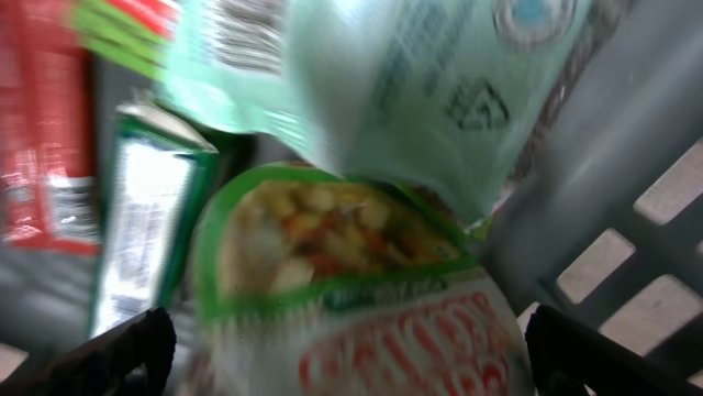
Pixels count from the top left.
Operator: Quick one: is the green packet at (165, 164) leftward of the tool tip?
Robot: Yes
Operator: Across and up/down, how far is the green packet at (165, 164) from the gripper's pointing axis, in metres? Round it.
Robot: 0.05m to the left, then 0.04m up.
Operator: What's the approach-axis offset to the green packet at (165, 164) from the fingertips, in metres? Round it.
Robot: Roughly 0.02m.
